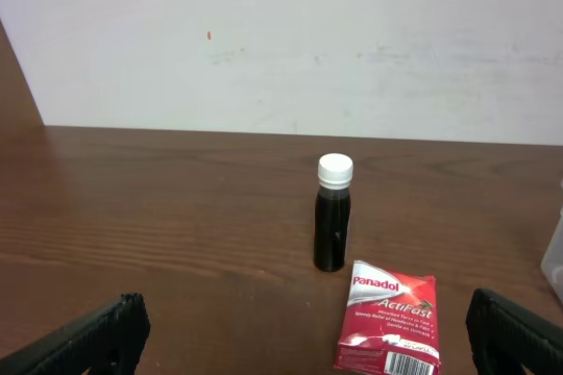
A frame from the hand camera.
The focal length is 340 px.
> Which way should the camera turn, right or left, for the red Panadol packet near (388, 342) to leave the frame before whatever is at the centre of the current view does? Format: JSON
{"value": "left"}
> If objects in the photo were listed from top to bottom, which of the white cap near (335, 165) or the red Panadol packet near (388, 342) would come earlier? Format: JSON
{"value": "the white cap"}
